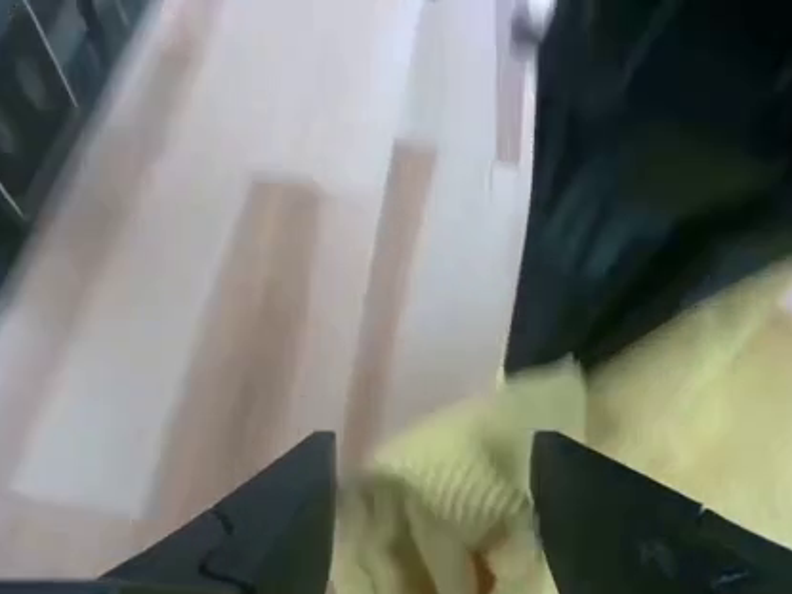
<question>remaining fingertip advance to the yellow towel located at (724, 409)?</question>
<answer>Around 5.5 cm.</answer>
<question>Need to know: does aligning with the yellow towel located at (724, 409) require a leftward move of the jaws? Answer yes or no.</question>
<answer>No.</answer>
